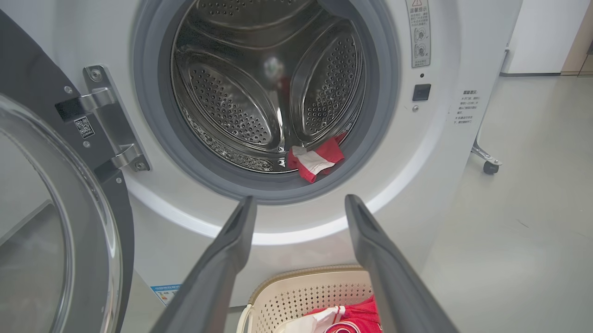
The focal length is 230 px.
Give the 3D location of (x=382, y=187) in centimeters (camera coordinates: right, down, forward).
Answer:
(14.2, 1.6, 37.2)

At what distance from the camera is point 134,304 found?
45.4 cm

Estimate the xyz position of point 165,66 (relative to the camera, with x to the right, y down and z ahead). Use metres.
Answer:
(-0.167, -0.142, 0.283)

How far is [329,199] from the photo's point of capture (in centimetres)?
39.1

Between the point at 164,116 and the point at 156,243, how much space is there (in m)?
0.241

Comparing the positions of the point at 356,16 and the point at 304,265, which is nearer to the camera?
the point at 356,16

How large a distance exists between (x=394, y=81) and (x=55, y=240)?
413 mm

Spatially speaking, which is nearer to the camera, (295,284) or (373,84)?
(373,84)

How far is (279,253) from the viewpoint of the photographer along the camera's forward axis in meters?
0.436

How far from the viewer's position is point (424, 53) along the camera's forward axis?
0.904ft

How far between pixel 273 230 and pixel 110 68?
32.9 centimetres

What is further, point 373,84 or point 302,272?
point 302,272

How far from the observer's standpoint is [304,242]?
432 mm

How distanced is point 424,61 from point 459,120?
100mm

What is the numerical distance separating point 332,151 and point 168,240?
1.085 ft

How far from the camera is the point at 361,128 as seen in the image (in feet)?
1.069

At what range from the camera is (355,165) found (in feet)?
1.191

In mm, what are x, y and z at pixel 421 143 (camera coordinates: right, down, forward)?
(184, -51, 330)

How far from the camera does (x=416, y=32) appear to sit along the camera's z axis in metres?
0.263

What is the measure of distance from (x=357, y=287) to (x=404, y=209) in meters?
0.178

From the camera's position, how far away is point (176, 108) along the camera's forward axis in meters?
0.324
